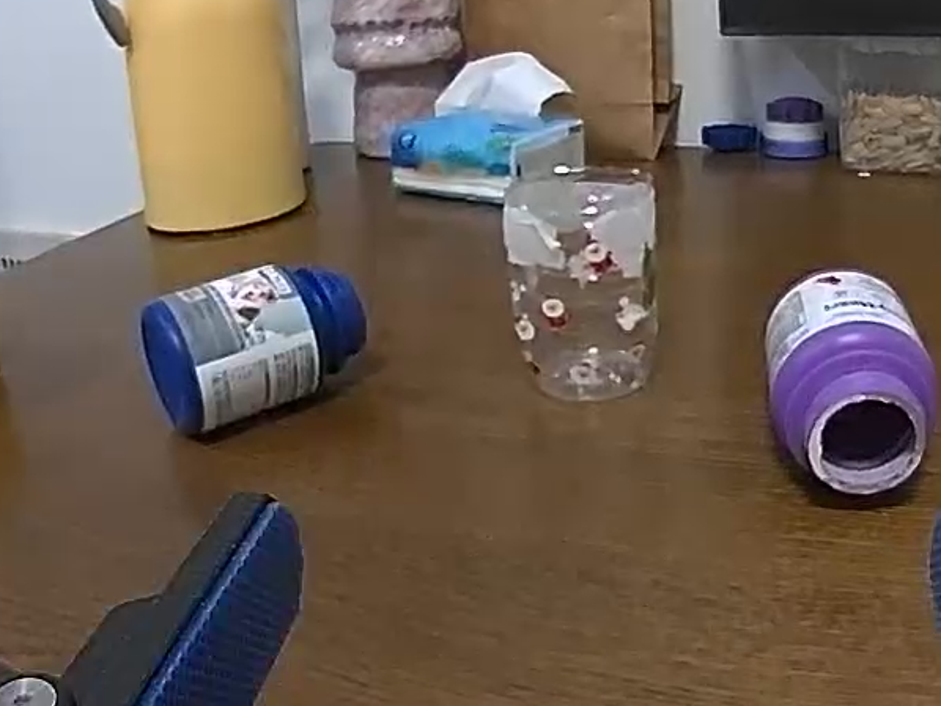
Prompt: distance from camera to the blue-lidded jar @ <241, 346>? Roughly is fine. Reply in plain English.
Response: 398 mm.

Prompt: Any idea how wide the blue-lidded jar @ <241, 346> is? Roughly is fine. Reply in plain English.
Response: That'd be about 63 mm.

